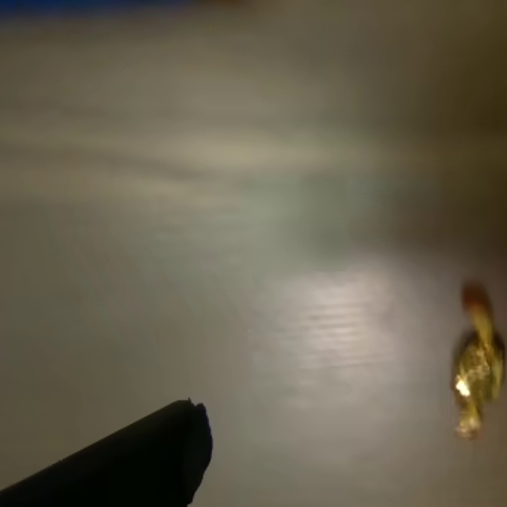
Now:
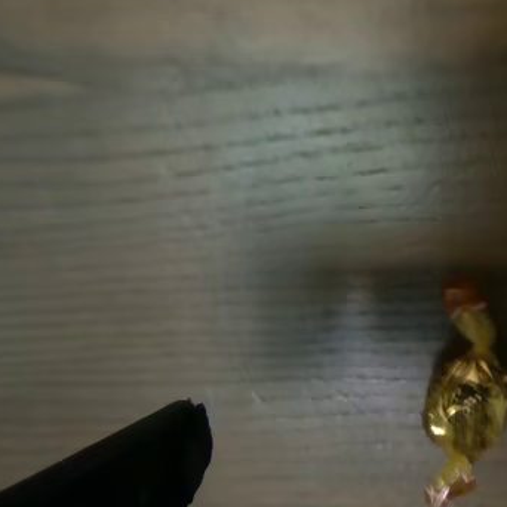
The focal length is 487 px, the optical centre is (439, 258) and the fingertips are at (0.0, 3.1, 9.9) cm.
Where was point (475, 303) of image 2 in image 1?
[477, 304]
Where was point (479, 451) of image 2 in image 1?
[486, 401]
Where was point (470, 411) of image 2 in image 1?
[481, 373]
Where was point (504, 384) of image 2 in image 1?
[500, 356]
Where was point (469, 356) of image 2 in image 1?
[477, 340]
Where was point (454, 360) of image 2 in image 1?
[468, 343]
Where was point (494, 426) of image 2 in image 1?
[495, 383]
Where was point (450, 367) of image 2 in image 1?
[466, 347]
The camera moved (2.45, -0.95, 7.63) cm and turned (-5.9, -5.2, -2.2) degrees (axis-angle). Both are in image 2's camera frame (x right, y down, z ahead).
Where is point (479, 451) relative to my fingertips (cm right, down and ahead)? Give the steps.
In image 1: (486, 401)
Lens distortion: small
Corrected for the turn = (486, 401) rotated by (5.9, 5.2, 2.2) degrees = (525, 352)
Shift in y = 352 − 451 = -99 px
Pixels from centre = 352 − 258 = 94 px
Depth = (focal length × move down − pixels from centre × move ahead) / shift = (487 × (-0.95) − 94 × 7.63) / (-99) = (-462.65 − 717.22) / (-99) = -1179.87 / (-99) = 11.9 cm
Right of the camera = (x − centre x) × depth / focal length = (479 − 439) × 11.9 / 487 = 1.0 cm
Down from the camera = (y − centre y) × depth / focal length = (451 − 258) × 11.9 / 487 = 4.7 cm
Offset = (right, down, depth) − fingertips = (1.0, 4.7, 11.9) − (0.0, 3.1, 9.9) = (1.0, 1.6, 2.0) cm
Between the fingers? no
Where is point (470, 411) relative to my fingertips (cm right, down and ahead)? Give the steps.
In image 1: (481, 373)
Lens distortion: small
Corrected for the turn = (481, 373) rotated by (5.9, 5.2, 2.2) degrees = (521, 324)
Shift in y = 324 − 411 = -87 px
Pixels from centre = 324 − 258 = 66 px
Depth = (focal length × move down − pixels from centre × move ahead) / shift = (487 × (-0.95) − 66 × 7.63) / (-87) = (-462.65 − 503.58) / (-87) = -966.23 / (-87) = 11.1 cm
Right of the camera = (x − centre x) × depth / focal length = (470 − 439) × 11.1 / 487 = 0.7 cm
Down from the camera = (y − centre y) × depth / focal length = (411 − 258) × 11.1 / 487 = 3.5 cm
Offset = (right, down, depth) − fingertips = (0.7, 3.5, 11.1) − (0.0, 3.1, 9.9) = (0.7, 0.4, 1.2) cm
Between the fingers? maybe
